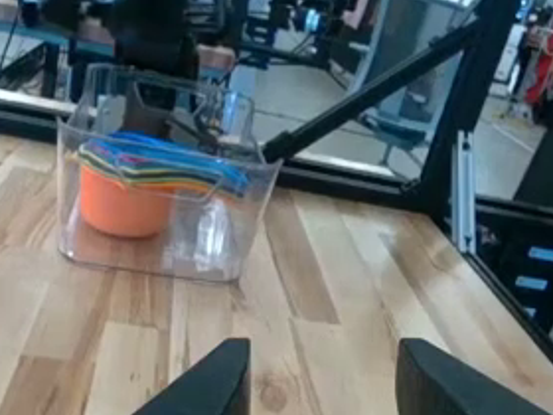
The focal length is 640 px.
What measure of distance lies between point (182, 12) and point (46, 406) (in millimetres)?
338

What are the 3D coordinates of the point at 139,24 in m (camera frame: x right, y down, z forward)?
(-0.109, -0.144, 0.518)

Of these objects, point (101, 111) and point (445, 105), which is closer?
point (101, 111)

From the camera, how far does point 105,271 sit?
1.611 ft

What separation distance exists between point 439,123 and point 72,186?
47.5cm

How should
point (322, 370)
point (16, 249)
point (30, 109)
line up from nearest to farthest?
1. point (322, 370)
2. point (16, 249)
3. point (30, 109)

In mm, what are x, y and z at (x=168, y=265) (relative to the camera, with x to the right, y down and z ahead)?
(-86, 47, 507)

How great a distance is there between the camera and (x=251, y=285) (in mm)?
528

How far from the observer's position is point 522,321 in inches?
23.08

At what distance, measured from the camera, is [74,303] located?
0.44m

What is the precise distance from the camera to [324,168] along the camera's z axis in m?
0.83

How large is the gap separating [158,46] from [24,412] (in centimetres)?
32.0

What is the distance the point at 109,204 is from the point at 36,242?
0.08m

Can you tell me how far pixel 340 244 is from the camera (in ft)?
2.17

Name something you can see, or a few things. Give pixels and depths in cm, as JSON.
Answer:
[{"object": "basket", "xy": [164, 194], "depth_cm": 48.2}]

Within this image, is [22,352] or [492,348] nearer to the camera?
[22,352]

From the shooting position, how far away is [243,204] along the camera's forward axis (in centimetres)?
49.6

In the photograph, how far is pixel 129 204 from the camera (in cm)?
48.0
